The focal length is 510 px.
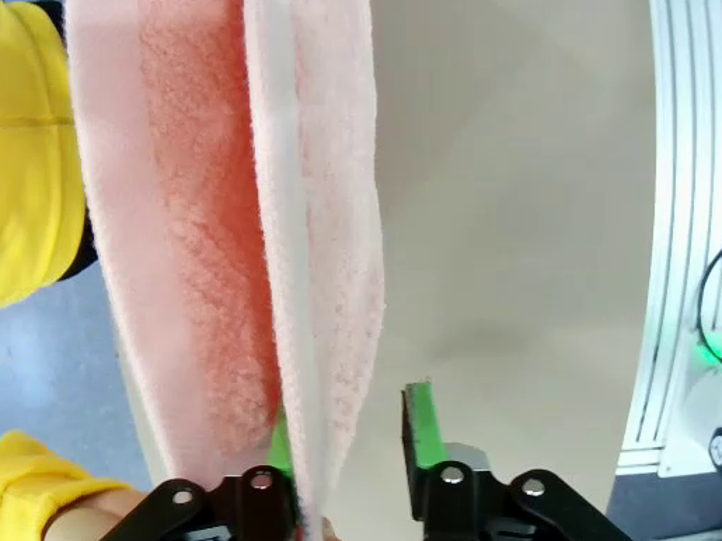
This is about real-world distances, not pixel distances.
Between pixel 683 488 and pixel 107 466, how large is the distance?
2272 millimetres

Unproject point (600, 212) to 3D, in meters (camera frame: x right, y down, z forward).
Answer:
(0.228, -0.056, 0.447)

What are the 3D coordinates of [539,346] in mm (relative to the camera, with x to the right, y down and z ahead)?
(181, 77, 491)

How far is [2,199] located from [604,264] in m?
0.598

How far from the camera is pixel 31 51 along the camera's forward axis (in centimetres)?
41.9

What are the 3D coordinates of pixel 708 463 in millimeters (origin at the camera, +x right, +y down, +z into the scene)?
(545, 299, 625)

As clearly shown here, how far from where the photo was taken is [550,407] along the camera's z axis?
1.661ft

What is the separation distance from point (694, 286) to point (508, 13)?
0.439 m

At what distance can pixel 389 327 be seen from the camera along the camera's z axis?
1.668 ft

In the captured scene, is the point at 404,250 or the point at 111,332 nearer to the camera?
the point at 404,250

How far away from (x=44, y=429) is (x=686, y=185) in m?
2.326

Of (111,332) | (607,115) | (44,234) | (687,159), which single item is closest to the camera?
(607,115)

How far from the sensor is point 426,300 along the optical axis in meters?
0.496

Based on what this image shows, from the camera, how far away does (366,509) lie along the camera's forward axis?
57.7 cm

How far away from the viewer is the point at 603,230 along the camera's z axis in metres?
0.451

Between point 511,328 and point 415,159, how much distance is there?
0.627ft

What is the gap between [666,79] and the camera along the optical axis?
0.523 m

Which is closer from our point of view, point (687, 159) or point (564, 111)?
point (564, 111)

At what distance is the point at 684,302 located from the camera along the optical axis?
0.590 m

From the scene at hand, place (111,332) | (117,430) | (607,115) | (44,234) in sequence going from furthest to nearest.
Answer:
(117,430)
(111,332)
(44,234)
(607,115)

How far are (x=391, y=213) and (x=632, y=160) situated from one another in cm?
24.0

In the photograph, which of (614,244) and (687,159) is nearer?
(614,244)

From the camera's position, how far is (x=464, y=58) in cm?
43.1
